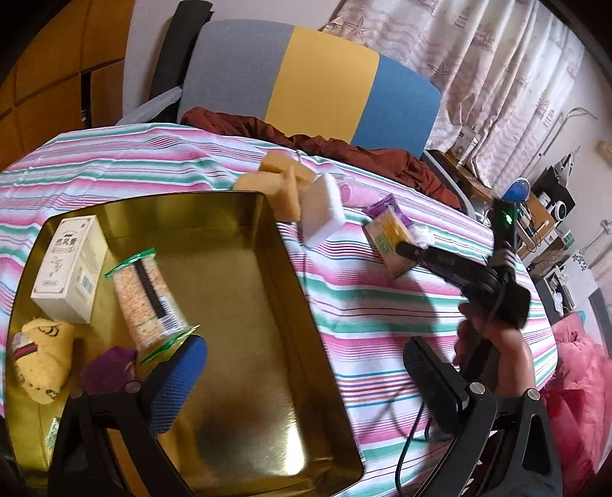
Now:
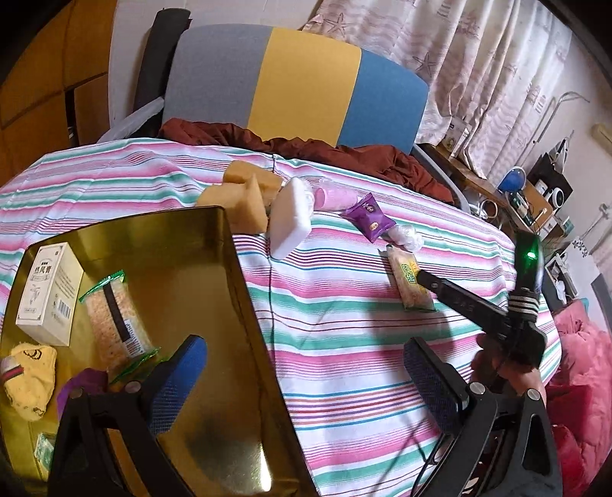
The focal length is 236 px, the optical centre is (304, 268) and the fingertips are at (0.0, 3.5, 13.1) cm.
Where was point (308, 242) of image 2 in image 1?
[336, 235]
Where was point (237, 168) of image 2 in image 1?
[275, 158]
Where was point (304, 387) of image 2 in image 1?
[339, 367]
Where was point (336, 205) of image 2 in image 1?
[360, 202]
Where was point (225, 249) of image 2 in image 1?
[261, 234]
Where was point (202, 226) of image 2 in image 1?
[237, 210]
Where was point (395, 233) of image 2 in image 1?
[412, 232]
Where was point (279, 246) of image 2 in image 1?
[312, 235]
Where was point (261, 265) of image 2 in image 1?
[295, 251]
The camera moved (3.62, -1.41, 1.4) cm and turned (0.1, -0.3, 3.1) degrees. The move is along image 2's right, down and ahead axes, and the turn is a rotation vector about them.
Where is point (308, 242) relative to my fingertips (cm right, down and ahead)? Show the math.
Same point in image 1: (336, 235)
Lens distortion: small
With the camera's turn undone = (336, 235) rotated by (-0.1, 0.3, -3.1) degrees = (335, 234)
Disparity in x = 335 − 308 = 27 px
Pixels from centre = 335 − 304 = 31 px
Depth = (focal length × move right − pixels from centre × move ahead) / disparity = (236 × 3.62 − 31 × 1.4) / 27 = (854.32 − 43.4) / 27 = 810.92 / 27 = 30.0 cm
Right of the camera = (x − centre x) × depth / focal length = (308 − 304) × 30.0 / 236 = 0.5 cm
Down from the camera = (y − centre y) × depth / focal length = (242 − 268) × 30.0 / 236 = -3.3 cm
Offset = (right, down, depth) − fingertips = (0.5, -3.3, 30.0) − (0.0, 3.5, 13.1) = (0.5, -6.8, 16.9) cm
Would the fingertips close on that exact spot? no
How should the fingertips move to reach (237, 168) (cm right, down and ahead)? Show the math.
Same point in image 1: (275, 158)
Lens distortion: too large to triangulate
Depth ≈ 25.6 cm
Right of the camera ≈ -7.9 cm
Down from the camera ≈ -11.9 cm
Offset = (right, down, depth) − fingertips = (-7.9, -11.9, 25.6) − (0.0, 3.5, 13.1) = (-7.9, -15.4, 12.5) cm
Would the fingertips close on that exact spot? no
